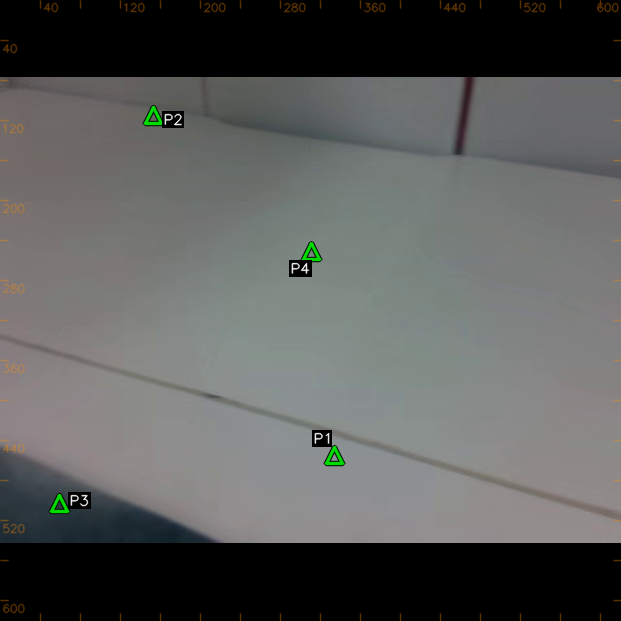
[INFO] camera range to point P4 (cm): 57.9
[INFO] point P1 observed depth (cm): 35.5
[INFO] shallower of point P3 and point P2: point P3
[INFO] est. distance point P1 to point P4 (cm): 26.8
